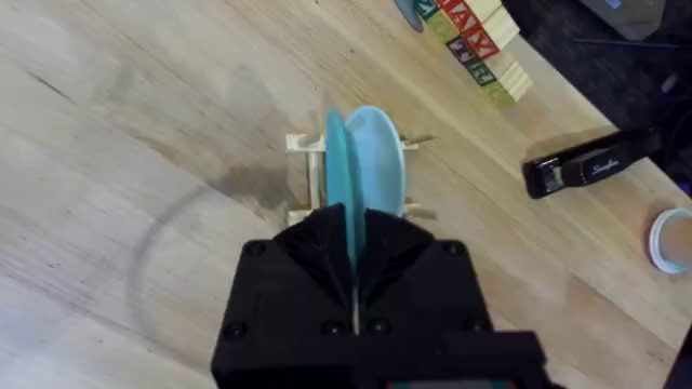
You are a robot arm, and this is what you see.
- Is it point (591, 34) or point (82, 256) that's farther from the camera?
- Point (591, 34).
- Can you tell how far point (490, 238) is from the camera (centimetres)?
- 42.4 cm.
- Work out how far point (330, 74) is from the camera's viewpoint. In centimetres, please.
- 36.8 cm.
- Pick the nearer of point (185, 131) and point (543, 45).
- Point (185, 131).
- Distance of point (169, 319) from camera < 22 cm? Return a boolean.
- False
- I need the actual distance from point (185, 131) to point (330, 74), not the on-screen one. In centimetres, please.
- 13.8 cm.
